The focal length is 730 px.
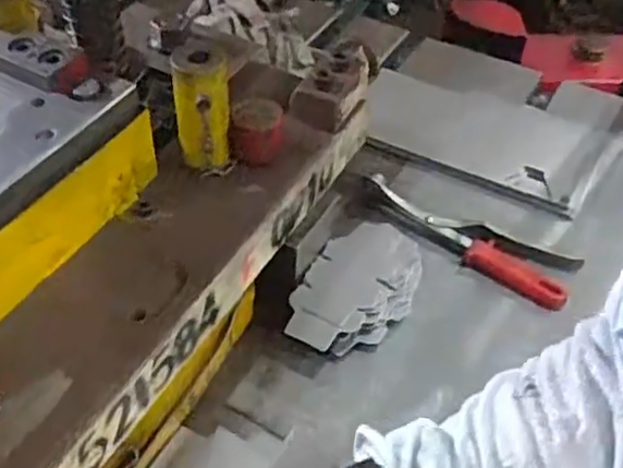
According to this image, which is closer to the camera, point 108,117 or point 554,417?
point 554,417

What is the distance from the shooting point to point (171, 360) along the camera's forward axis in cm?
49.2

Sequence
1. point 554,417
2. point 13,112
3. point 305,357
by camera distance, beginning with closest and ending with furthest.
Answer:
point 554,417 < point 13,112 < point 305,357

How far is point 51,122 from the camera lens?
47.4cm

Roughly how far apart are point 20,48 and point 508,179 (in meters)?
0.501

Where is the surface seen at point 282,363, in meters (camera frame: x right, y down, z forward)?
(-0.024, 0.105, 0.606)

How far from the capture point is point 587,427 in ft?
1.153

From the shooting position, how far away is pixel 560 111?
33.56 inches

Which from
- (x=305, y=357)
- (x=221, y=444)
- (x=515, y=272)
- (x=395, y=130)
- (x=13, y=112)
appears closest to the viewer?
(x=13, y=112)

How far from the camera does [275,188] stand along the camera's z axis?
571mm

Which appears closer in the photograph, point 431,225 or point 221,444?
point 221,444

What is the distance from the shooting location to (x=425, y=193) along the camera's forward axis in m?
0.745

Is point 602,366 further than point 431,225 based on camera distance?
No

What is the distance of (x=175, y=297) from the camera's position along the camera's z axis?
49.9 cm

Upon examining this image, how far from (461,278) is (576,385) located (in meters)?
0.321

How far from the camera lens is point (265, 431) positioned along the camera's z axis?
561 mm

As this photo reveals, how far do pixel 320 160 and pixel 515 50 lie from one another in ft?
2.689

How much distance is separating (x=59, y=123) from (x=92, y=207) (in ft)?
0.215

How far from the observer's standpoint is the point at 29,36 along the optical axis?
0.524 m

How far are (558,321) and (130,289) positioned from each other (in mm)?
369

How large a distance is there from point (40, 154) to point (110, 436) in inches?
7.06

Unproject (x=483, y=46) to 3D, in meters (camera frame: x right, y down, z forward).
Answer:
(0.307, -0.336, 1.302)

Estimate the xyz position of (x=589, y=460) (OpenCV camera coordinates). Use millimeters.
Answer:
(127, 103, 351)
